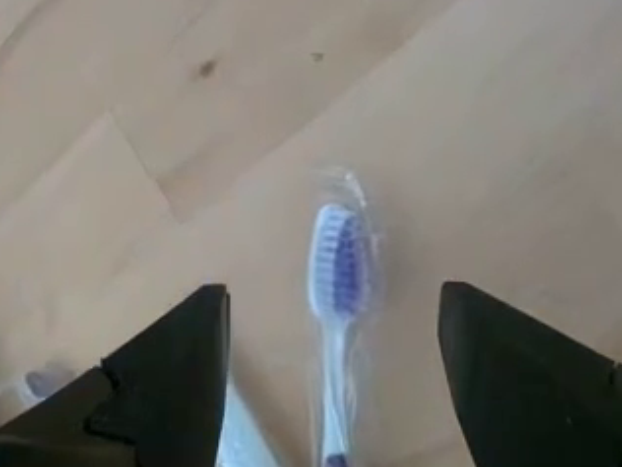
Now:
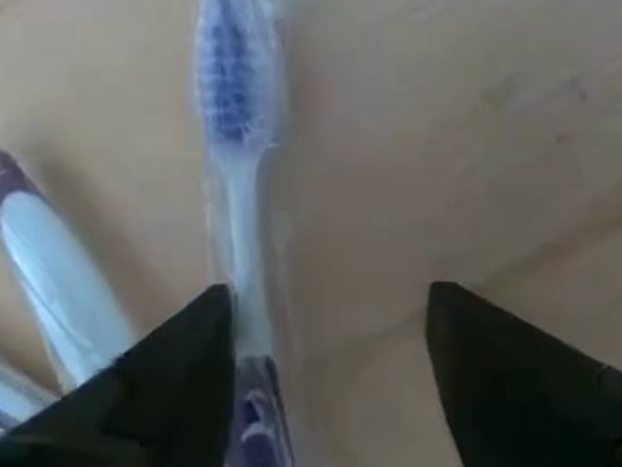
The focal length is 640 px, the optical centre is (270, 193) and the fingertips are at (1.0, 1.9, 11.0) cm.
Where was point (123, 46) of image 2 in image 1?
[262, 247]
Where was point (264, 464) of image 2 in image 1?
out of view
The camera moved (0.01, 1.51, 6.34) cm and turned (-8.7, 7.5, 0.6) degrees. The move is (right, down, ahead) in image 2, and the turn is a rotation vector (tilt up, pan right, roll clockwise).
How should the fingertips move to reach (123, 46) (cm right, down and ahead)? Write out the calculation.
In image 1: (262, 247)
Lens distortion: small
Corrected for the turn = (262, 247) rotated by (8.7, -7.5, -0.6) degrees = (178, 150)
Disparity in y = 150 - 46 = 104 px
Pixels from centre = 150 - 193 = -43 px
Depth = (focal length × move down - pixels from centre × move ahead) / disparity = (640 × 1.51 - (-43) × 6.34) / 104 = (966.4 - (-272.62)) / 104 = 1239.02 / 104 = 11.9 cm
Right of the camera = (x - centre x) × depth / focal length = (123 - 270) × 11.9 / 640 = -2.7 cm
Down from the camera = (y - centre y) × depth / focal length = (46 - 193) × 11.9 / 640 = -2.7 cm
From the fingertips = (right, down, depth) - fingertips = (-2.7, -2.7, 11.9) - (1.0, 1.9, 11.0) = (-3.7, -4.6, 0.9) cm
Between the fingers? no
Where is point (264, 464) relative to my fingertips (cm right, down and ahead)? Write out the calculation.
In image 1: out of view, so can't triangulate
Estimated depth ≈ 11.1 cm
Right of the camera = (x - centre x) × depth / focal length = (264 - 270) × 11.1 / 640 = -0.1 cm
Down from the camera = (y - centre y) × depth / focal length = (464 - 193) × 11.1 / 640 = 4.7 cm
From the fingertips = (right, down, depth) - fingertips = (-0.1, 4.7, 11.1) - (1.0, 1.9, 11.0) = (-1.1, 2.8, 0.1) cm
Between the fingers? no
